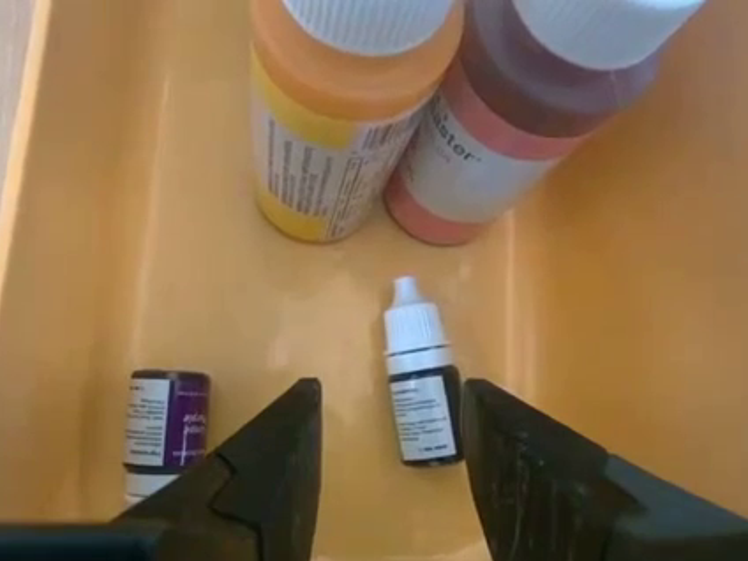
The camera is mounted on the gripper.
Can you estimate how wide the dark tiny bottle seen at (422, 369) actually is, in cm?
1.7 centimetres

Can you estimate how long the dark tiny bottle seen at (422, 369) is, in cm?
5.0 centimetres

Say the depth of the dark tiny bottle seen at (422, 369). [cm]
14.7 centimetres

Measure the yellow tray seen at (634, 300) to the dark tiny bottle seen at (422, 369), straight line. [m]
0.055 metres

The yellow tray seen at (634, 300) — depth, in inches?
5.5 inches

